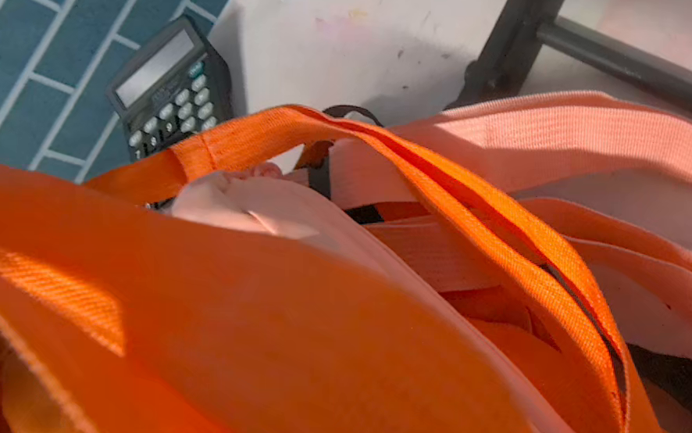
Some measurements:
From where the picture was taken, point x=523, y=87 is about 30.3 cm away.
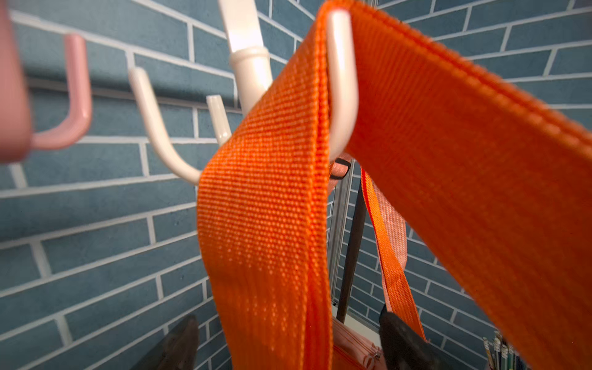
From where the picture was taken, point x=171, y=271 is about 28.8 cm away.
